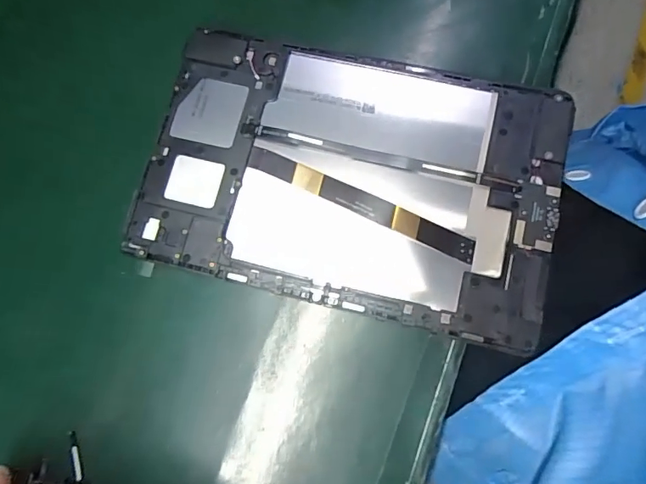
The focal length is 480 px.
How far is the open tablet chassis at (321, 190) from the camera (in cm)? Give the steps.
Edge pixels: (159, 132), (556, 230)
Physical size ≈ 23.9 cm
Size in the image = √((556 − 159)² + (230 − 132)²) = 409 px
Depth = focal length × physical size ÷ size in the image = 480 × 23.9 ÷ 409 = 28.0 cm
